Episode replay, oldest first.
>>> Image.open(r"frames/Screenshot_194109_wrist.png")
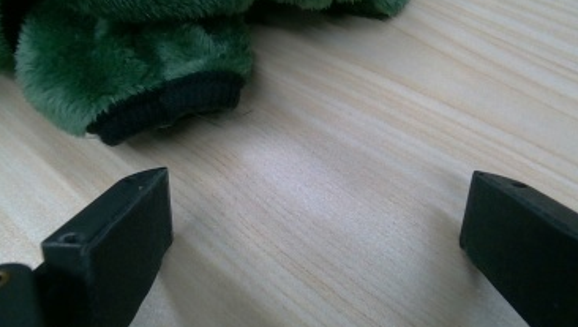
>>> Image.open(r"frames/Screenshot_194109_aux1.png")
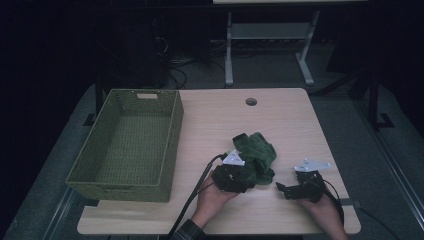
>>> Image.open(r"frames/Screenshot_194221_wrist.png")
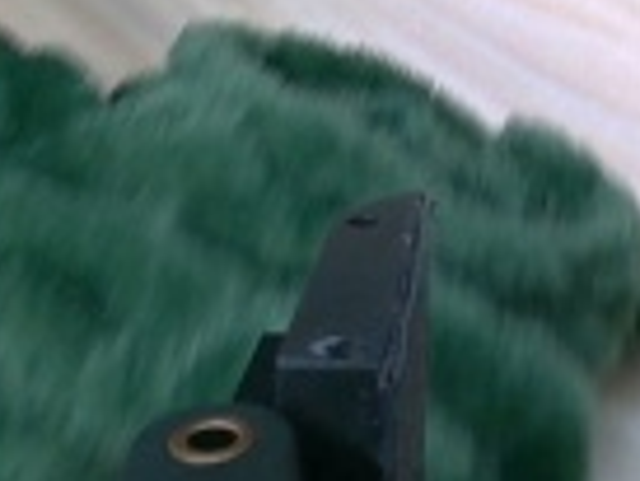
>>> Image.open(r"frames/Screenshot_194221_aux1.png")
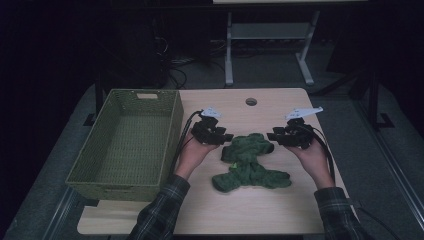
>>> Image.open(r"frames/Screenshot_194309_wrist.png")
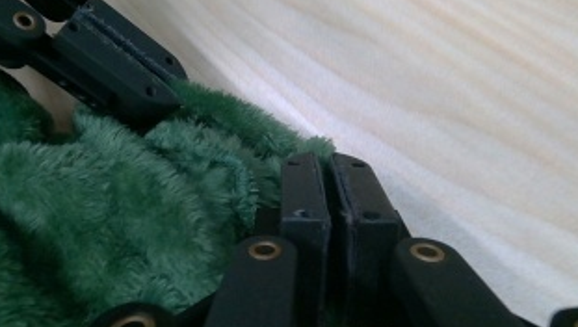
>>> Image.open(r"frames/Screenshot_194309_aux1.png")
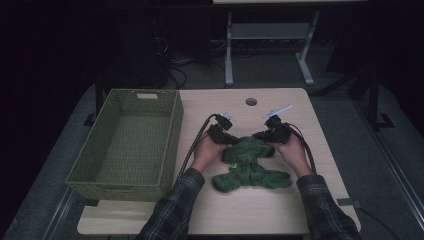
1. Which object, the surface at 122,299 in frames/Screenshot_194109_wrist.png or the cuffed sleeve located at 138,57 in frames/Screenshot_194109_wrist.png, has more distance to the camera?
The cuffed sleeve located at 138,57 in frames/Screenshot_194109_wrist.png
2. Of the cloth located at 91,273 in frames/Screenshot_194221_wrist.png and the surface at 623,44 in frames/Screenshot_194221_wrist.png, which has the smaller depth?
The cloth located at 91,273 in frames/Screenshot_194221_wrist.png
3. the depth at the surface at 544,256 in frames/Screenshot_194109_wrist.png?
2.5 inches
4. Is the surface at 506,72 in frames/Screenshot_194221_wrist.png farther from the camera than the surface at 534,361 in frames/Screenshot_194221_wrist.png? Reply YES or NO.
YES
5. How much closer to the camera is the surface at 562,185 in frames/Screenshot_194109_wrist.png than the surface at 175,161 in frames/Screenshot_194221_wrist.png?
2.0 inches
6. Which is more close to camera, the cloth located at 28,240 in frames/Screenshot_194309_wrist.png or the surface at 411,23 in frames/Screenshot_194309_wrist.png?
The cloth located at 28,240 in frames/Screenshot_194309_wrist.png
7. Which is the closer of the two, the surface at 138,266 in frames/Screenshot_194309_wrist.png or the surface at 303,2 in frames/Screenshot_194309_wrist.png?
The surface at 138,266 in frames/Screenshot_194309_wrist.png
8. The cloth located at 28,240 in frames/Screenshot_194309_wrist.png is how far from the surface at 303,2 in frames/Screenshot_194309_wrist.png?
5.6 inches
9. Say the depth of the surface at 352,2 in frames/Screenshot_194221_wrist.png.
10.7 inches
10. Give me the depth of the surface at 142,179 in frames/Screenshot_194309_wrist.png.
3.6 inches
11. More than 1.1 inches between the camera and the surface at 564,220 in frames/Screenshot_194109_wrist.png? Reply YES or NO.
YES
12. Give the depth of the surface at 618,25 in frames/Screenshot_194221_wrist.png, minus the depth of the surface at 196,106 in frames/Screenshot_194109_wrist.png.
6.0 inches
